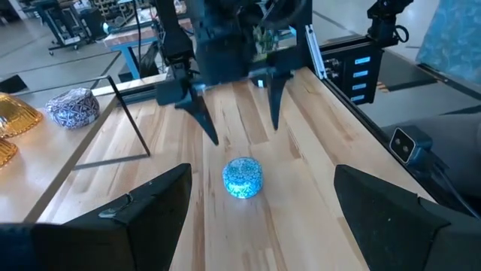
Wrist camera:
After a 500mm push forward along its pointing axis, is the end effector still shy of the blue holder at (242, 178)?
No
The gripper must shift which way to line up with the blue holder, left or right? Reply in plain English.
Left.
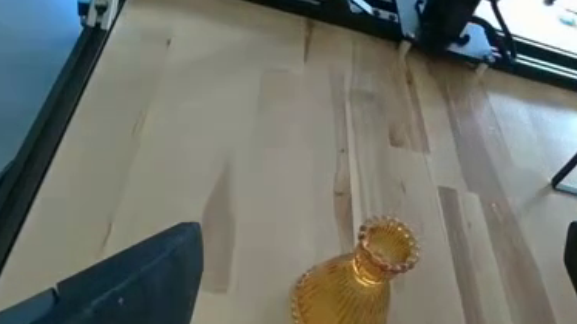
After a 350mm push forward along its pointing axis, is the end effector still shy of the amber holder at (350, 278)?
No
